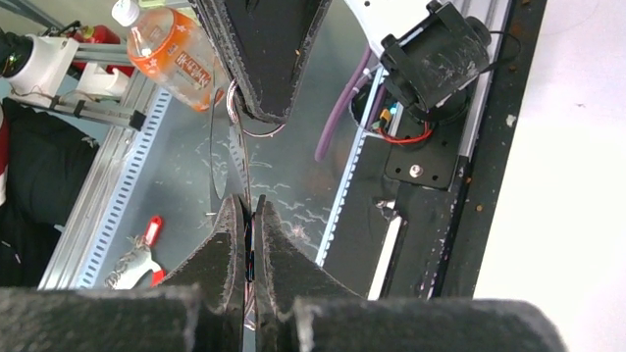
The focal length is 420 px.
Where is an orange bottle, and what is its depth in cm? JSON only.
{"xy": [173, 55], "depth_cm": 54.4}
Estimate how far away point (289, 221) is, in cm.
52.3
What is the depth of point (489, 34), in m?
0.364
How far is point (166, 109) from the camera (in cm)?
70.8
